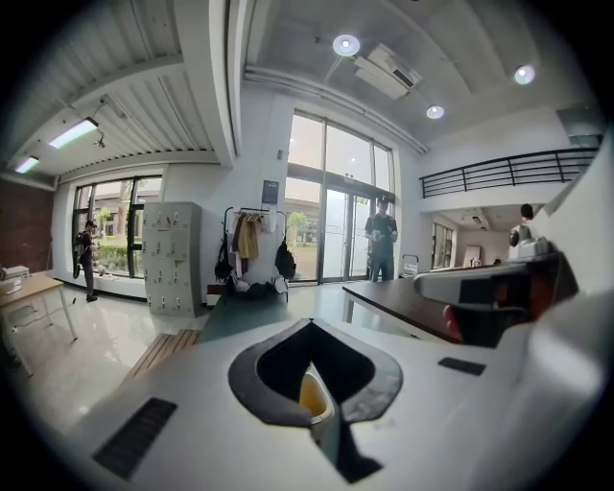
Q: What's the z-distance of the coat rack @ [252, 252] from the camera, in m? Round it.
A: 2.42m or so.
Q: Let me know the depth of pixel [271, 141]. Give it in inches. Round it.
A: Close to 101in.
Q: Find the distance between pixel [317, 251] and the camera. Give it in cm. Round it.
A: Its depth is about 341cm.
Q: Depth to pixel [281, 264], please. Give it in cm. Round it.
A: Approximately 245cm.
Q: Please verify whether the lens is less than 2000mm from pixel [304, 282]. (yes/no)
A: no
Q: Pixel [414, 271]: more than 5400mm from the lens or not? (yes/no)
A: no
